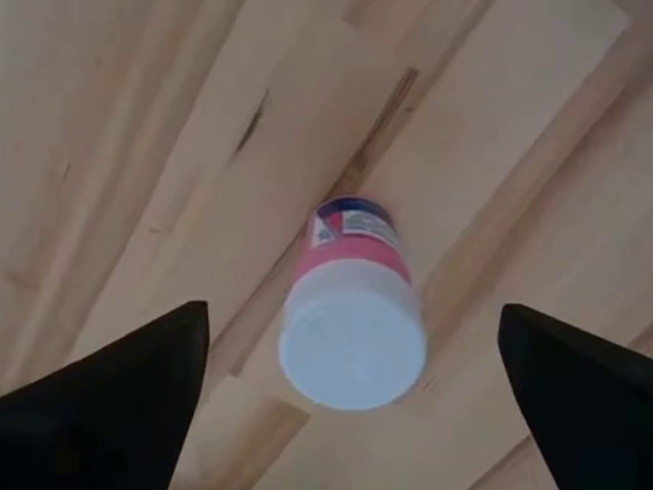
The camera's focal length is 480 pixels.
- Determine the distance from the point at x=638, y=340 to the white cap located at x=356, y=323. Use mm. Number only.
= 156
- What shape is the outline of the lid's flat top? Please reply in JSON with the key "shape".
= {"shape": "round"}
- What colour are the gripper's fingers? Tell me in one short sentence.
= The gripper's fingers are black.
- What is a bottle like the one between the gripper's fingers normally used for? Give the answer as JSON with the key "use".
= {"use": "storing and holding its contents"}
